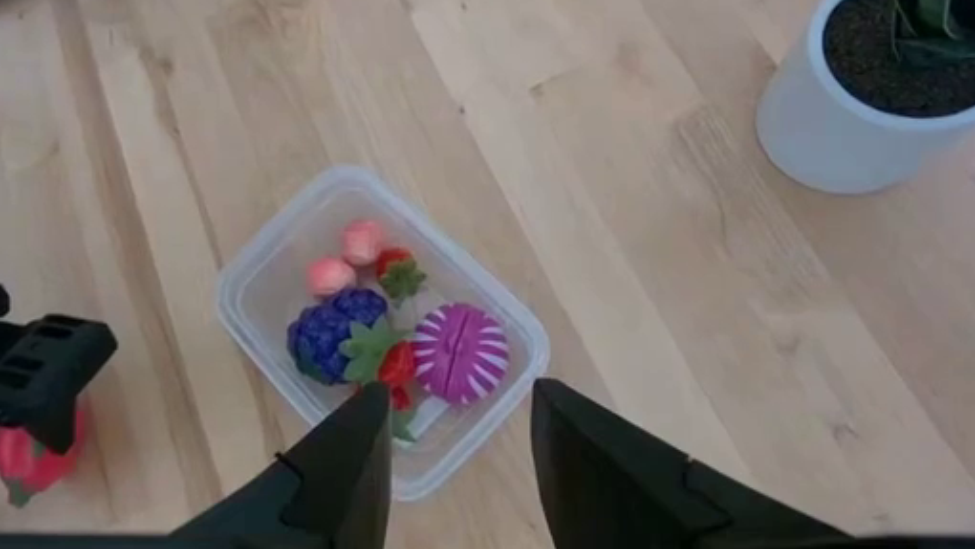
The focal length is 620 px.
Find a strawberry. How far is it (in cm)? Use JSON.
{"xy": [400, 276], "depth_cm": 37.5}
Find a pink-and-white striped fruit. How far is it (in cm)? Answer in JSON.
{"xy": [459, 333], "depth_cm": 32.9}
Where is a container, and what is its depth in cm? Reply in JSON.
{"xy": [264, 297], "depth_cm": 40.5}
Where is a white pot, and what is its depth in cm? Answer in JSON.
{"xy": [845, 146], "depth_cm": 31.5}
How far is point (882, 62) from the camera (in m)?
0.299
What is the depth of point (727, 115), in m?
0.381
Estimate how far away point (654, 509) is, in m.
0.063
